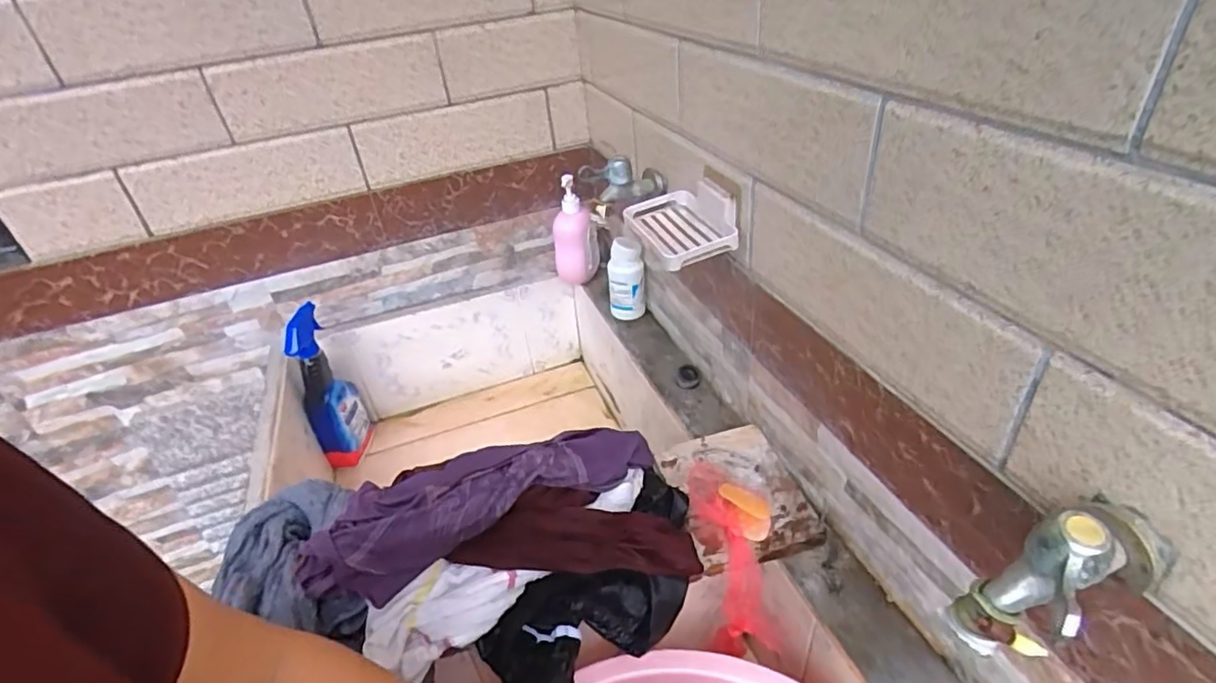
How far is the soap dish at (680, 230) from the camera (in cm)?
64.4
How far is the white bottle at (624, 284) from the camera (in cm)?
94.9
